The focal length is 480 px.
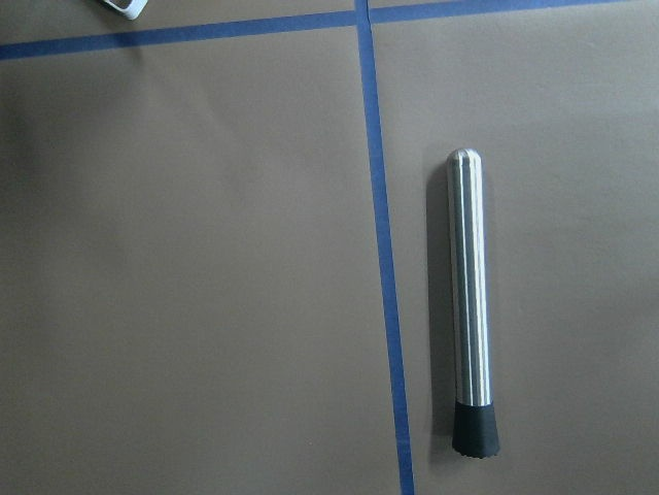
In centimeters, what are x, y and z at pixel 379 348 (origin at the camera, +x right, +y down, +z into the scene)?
(3.5, 7.0, 34.4)

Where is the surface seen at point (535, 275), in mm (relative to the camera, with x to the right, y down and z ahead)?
(148, 18, 344)

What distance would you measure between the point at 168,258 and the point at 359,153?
15.2cm

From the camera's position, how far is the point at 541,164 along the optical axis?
0.338 meters

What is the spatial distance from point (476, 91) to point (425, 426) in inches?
9.49

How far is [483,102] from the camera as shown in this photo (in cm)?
33.3

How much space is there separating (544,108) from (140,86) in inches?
10.94

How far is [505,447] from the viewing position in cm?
35.3

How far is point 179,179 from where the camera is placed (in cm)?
32.9

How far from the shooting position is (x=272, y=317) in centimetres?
33.9

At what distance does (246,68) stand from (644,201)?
0.296 m

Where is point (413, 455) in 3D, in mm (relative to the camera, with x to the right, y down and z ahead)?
(61, 150, 351)

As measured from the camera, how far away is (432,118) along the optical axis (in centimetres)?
33.2

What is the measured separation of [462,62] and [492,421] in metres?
0.249

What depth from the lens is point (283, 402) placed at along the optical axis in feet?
1.129

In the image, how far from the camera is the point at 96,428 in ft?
1.117

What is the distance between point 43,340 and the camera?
33.4 centimetres

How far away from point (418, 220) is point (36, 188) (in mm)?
263

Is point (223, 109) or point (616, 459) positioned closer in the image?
point (223, 109)

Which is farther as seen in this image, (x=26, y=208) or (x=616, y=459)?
(x=616, y=459)
